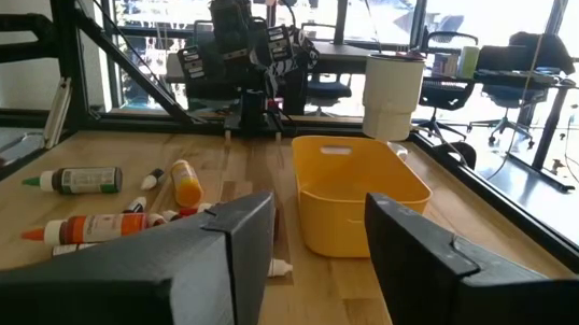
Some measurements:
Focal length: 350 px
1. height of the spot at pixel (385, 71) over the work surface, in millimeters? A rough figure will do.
approx. 165 millimetres
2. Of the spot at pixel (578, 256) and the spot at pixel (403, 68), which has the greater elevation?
the spot at pixel (403, 68)
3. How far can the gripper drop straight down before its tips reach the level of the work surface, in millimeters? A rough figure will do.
approx. 199 millimetres
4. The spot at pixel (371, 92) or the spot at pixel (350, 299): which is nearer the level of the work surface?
the spot at pixel (350, 299)
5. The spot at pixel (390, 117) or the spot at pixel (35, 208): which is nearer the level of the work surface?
the spot at pixel (35, 208)
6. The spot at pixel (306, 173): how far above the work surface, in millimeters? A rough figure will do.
approx. 23 millimetres
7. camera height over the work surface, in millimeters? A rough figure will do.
approx. 256 millimetres
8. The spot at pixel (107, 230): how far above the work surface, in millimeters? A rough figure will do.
approx. 29 millimetres
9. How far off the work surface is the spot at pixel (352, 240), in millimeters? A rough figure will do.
approx. 34 millimetres
